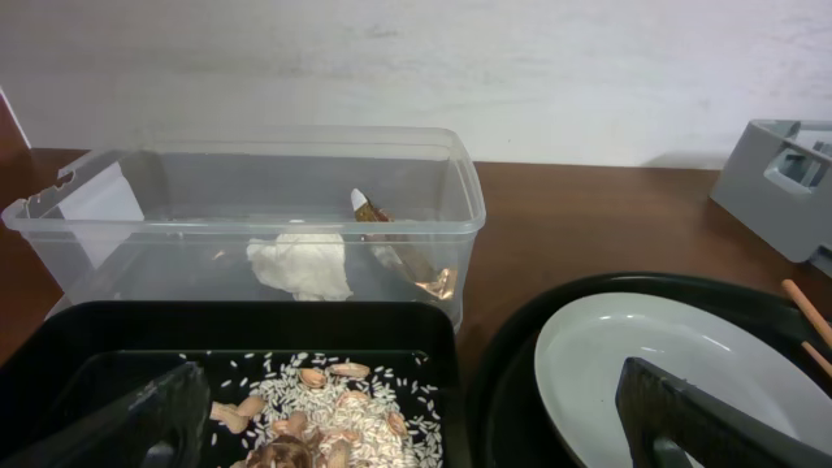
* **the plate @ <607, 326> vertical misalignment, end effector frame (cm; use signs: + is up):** -14.4
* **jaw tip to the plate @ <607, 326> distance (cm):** 29.2
